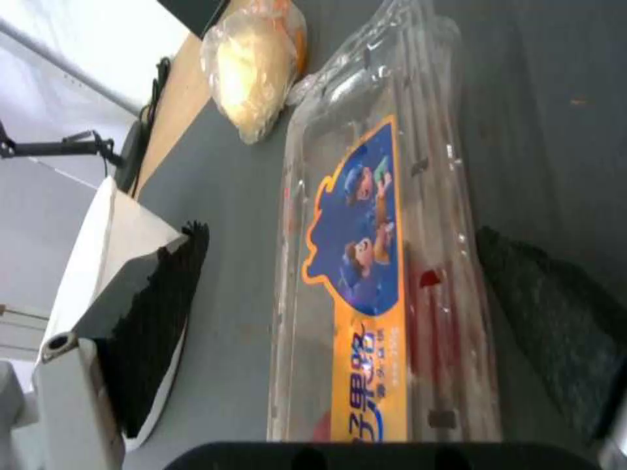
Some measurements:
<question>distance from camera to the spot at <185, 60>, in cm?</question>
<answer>It's about 67.2 centimetres away.</answer>
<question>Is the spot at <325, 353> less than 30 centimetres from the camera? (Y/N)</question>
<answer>Y</answer>
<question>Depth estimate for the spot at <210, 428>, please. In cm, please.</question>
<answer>Approximately 23.8 centimetres.</answer>
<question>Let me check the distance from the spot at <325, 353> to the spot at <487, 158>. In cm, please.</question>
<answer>Close to 9.7 centimetres.</answer>
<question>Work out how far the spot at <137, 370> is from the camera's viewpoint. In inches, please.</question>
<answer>Roughly 3.0 inches from the viewpoint.</answer>
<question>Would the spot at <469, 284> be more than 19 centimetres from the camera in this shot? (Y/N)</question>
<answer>N</answer>
